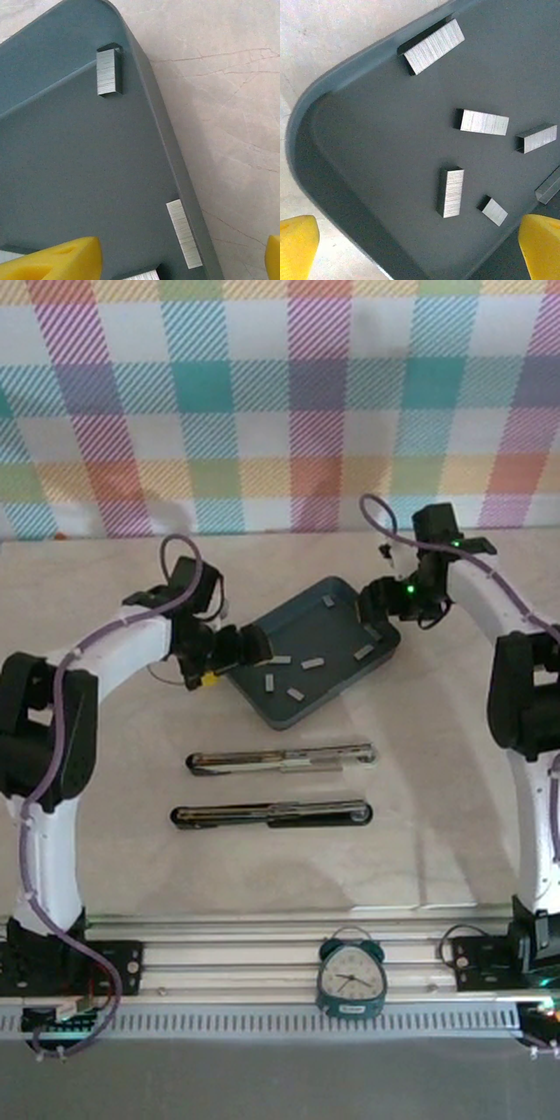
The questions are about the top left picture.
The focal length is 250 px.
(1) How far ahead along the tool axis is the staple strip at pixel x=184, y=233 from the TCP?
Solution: 3.6 cm.
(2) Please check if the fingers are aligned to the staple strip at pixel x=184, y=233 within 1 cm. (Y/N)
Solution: N.
